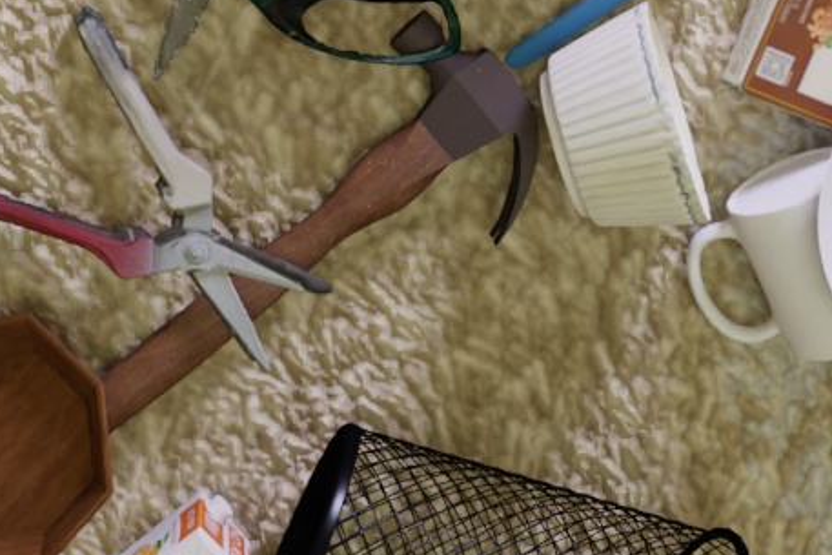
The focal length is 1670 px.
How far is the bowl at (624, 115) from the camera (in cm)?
84.3
